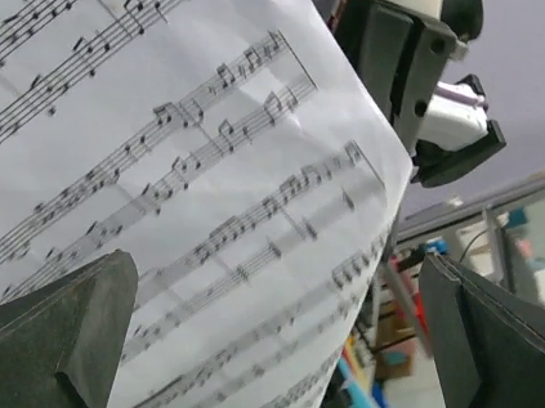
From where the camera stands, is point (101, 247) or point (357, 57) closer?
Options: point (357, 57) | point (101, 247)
point (101, 247)
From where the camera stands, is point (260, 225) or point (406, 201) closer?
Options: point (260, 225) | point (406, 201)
point (260, 225)
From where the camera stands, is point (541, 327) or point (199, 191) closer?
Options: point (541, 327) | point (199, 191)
point (541, 327)
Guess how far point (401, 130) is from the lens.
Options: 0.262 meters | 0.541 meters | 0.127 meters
0.262 meters
